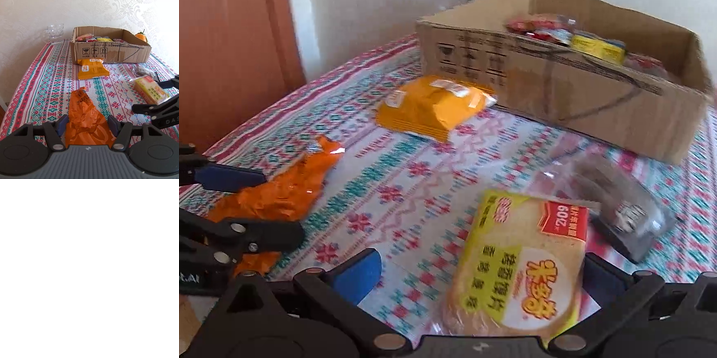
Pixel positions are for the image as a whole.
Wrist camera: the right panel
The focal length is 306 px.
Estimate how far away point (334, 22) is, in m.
0.708
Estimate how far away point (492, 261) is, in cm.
13.5
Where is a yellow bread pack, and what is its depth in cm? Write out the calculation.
Position in the image: (520, 270)
Edges: (458, 260), (582, 272)
Size in pixels = √((582 - 458)² + (272 - 260)²) = 125 px
Real size ≈ 5.7 cm
Depth = focal length · real size / size in pixels = 306 · 5.7 / 125 = 14.0 cm
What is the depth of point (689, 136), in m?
0.175
